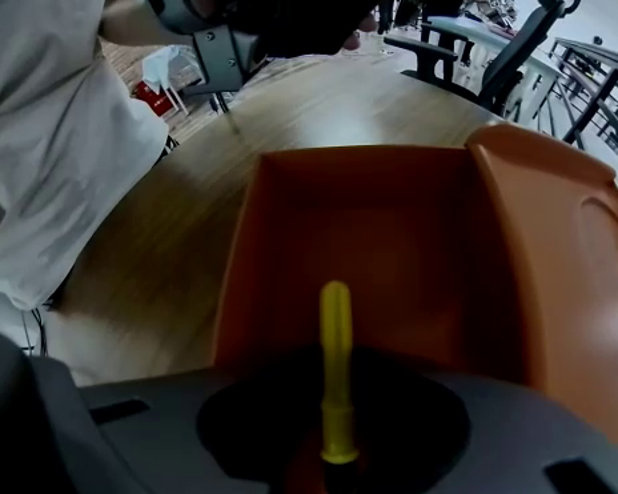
the spot at (243,137) distance from viewpoint	201 millimeters
the open orange box at (365,211) or the spot at (236,165) farther away	the spot at (236,165)
